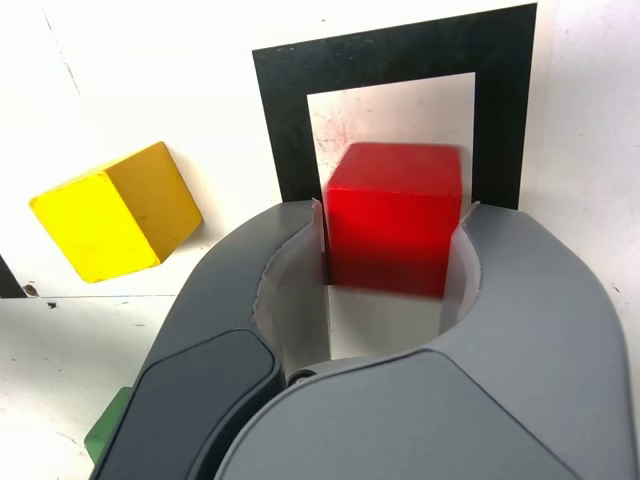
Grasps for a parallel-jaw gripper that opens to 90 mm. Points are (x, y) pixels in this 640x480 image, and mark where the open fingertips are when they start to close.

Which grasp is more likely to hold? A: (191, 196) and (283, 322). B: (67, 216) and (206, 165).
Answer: B

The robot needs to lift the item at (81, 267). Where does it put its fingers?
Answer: [[63, 178], [215, 224]]

